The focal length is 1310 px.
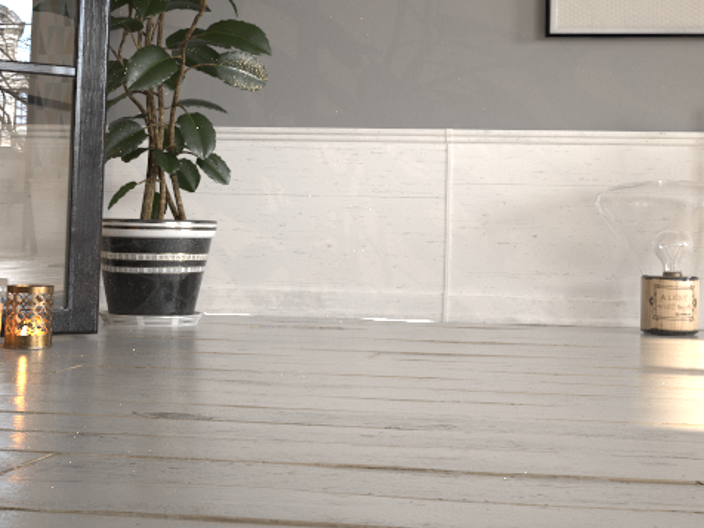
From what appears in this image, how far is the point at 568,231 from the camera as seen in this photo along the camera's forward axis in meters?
4.02

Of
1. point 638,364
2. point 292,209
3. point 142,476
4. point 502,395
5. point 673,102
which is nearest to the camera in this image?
point 142,476

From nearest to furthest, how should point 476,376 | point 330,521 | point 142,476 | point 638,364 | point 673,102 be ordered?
point 330,521
point 142,476
point 476,376
point 638,364
point 673,102

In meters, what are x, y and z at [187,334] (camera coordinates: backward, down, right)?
(-3.46, 0.18, -0.42)

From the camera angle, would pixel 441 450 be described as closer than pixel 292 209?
Yes

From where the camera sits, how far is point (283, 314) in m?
4.20

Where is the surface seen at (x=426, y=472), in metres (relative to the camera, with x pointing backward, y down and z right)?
(-1.65, 0.26, 0.09)

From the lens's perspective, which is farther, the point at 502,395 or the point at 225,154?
the point at 225,154

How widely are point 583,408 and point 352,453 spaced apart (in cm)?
59

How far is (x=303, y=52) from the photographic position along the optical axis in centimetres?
419

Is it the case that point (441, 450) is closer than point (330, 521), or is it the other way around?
point (330, 521)

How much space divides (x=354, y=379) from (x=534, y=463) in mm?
910

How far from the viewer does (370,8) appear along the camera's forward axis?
4.14 meters

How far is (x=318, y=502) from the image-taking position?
1459mm

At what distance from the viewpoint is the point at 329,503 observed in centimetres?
145

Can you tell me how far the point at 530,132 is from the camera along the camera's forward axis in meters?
4.01

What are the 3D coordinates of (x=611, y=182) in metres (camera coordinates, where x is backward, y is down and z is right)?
(-3.99, -0.25, 0.80)

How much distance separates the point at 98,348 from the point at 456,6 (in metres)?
1.67

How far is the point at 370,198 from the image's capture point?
4154mm

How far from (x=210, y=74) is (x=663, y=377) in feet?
6.31

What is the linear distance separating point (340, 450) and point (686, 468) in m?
0.45

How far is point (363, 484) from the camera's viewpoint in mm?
1568

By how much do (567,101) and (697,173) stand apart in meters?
0.46
